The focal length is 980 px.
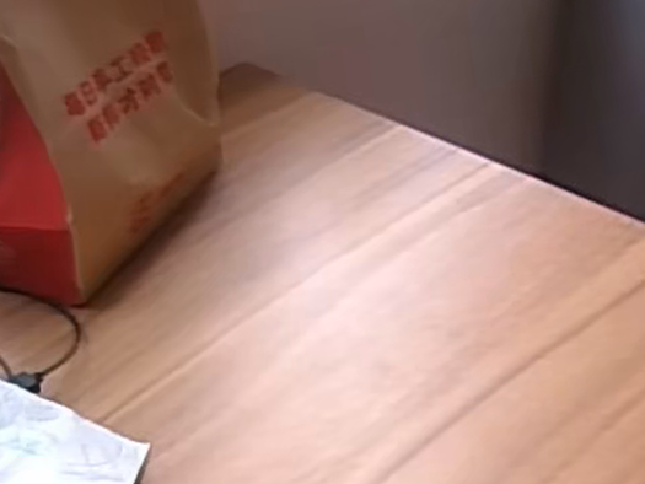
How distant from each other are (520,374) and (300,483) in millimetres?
133

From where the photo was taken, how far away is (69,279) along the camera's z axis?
1.789 feet

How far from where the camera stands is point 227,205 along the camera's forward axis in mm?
644

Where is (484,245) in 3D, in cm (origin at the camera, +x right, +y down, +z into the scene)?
(9.6, 0.2, 60.5)

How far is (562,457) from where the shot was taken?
1.546 feet

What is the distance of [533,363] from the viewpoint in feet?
1.717

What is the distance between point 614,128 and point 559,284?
0.554m

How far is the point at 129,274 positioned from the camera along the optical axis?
1.921 ft

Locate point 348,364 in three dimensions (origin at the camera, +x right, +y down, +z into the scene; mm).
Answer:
(13, 63, 518)

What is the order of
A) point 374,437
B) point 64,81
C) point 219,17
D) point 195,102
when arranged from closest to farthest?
1. point 374,437
2. point 64,81
3. point 195,102
4. point 219,17

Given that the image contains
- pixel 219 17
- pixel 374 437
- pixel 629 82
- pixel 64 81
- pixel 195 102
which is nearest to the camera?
pixel 374 437

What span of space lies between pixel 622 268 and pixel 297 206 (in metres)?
0.199

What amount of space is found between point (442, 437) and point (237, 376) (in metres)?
0.109

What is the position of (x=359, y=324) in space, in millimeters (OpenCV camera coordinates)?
(19, 45, 542)

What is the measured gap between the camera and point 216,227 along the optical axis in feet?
2.050

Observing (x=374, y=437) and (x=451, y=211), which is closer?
(x=374, y=437)

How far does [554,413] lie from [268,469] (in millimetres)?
142

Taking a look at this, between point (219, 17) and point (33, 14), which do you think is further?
point (219, 17)

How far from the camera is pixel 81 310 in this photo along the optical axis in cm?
55.4

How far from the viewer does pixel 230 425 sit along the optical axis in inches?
19.09

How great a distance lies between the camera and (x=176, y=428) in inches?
19.00

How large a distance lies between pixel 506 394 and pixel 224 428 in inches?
5.55

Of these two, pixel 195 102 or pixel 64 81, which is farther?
pixel 195 102
